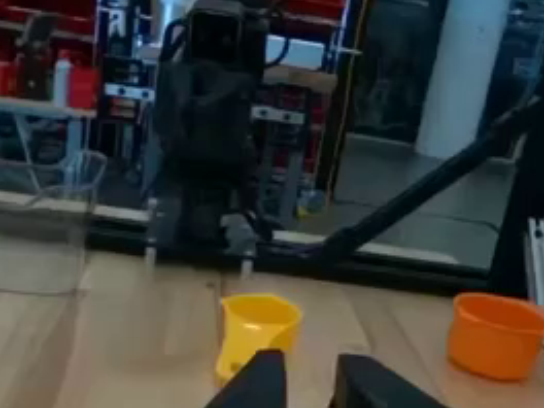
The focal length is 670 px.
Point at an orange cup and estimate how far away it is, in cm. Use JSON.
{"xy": [499, 324], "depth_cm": 59.3}
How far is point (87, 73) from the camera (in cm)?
298.2
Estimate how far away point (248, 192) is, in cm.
75.7
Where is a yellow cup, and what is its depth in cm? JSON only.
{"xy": [262, 318], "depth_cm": 58.1}
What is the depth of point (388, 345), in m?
0.633
